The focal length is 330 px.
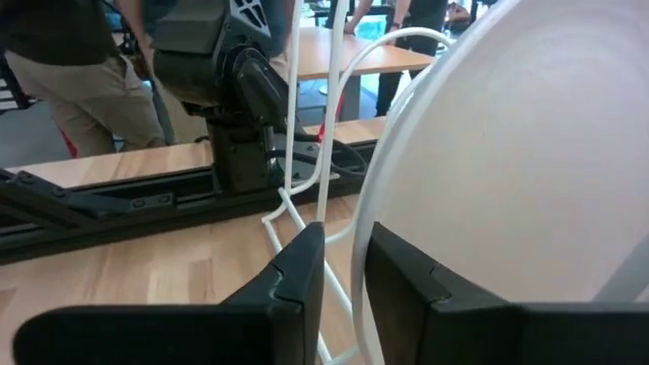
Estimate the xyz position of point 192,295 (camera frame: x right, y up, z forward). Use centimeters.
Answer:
(-8.7, -7.8, 22.0)

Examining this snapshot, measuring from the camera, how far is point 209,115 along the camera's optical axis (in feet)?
0.849

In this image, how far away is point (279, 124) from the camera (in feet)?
0.848

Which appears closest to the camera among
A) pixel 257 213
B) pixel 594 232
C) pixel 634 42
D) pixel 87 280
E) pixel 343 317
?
pixel 634 42

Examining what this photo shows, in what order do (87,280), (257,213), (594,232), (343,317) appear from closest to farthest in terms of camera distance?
(594,232) → (343,317) → (87,280) → (257,213)

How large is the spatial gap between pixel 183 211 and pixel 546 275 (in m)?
0.250

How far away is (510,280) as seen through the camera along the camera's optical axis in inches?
5.46

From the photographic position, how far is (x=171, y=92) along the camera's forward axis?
9.79 inches

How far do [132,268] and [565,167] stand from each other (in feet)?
0.893

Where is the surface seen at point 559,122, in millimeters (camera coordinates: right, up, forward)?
(87, 21, 119)

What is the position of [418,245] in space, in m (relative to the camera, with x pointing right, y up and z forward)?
(0.036, -0.025, 0.121)

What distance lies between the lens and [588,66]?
0.373 feet

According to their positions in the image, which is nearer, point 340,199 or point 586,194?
point 586,194

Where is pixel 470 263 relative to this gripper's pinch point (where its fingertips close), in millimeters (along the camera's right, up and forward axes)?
(49, -15, 22)

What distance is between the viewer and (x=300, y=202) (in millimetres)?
306

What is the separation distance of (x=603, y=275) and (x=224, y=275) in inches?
8.53

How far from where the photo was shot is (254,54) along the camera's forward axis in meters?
0.231

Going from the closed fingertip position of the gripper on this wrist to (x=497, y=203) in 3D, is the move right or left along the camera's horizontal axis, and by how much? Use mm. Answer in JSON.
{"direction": "right", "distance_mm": 58}

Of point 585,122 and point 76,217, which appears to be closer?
point 585,122

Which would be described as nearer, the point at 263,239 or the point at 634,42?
the point at 634,42

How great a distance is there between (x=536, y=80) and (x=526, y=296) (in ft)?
0.301

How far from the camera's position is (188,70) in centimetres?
22.8

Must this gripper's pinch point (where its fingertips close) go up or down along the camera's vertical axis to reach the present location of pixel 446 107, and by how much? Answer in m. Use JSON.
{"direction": "up", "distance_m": 0.042}

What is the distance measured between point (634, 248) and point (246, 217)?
0.253 meters

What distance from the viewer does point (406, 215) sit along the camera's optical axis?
0.116 m

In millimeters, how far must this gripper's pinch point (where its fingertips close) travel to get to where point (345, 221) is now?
178

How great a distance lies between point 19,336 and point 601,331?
0.061 meters
